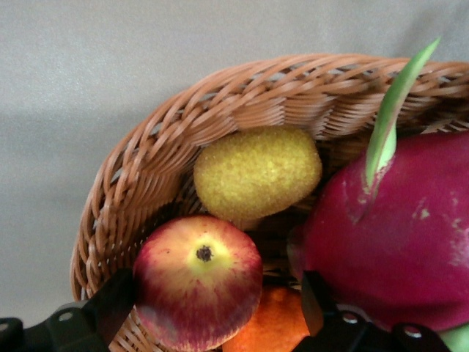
Move the jaws to point at the yellow fruit @ (256, 172): how far each way in centimetres? Use signs: + is right and down.
1.9, -6.8
I'm teleoperating. How do I nudge the gripper in its own frame to get to the dragon fruit @ (400, 235) in centimetres? Count right and down and forward as positive.
7.0, -4.7, -5.7
Quick sanity check: is the apple closer than 2 cm to the end effector tips? Return a boolean.
false
